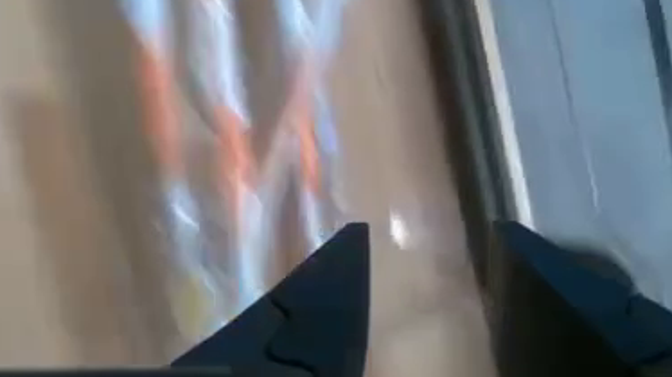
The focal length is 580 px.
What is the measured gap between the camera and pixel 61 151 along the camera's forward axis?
223 millimetres

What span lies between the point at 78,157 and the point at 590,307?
20.2 cm

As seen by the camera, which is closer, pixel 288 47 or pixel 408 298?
pixel 288 47

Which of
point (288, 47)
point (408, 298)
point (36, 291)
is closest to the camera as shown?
point (36, 291)

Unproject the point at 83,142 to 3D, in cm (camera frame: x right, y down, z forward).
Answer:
(-9.4, -1.8, 22.5)

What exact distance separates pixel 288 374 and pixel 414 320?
229 mm

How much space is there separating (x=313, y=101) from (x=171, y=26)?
0.213 feet

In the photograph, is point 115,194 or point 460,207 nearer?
point 115,194

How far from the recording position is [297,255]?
249 millimetres

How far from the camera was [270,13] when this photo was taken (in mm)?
246

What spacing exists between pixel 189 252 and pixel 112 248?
0.093 ft

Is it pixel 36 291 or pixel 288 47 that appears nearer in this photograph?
pixel 36 291

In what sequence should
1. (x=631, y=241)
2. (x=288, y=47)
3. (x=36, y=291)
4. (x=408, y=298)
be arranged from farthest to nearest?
(x=631, y=241) → (x=408, y=298) → (x=288, y=47) → (x=36, y=291)

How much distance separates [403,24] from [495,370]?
0.588ft

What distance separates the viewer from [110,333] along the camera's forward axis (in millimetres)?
230

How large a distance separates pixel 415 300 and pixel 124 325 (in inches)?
4.95

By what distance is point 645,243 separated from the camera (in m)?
1.508

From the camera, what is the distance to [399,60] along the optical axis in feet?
0.900

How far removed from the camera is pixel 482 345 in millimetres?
293

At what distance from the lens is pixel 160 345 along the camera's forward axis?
237 mm

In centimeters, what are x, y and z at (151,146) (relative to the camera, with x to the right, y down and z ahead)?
(-7.1, -1.7, 23.3)

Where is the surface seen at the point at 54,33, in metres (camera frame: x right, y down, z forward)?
(-0.104, -0.058, 0.221)

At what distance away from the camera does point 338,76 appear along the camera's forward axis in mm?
262
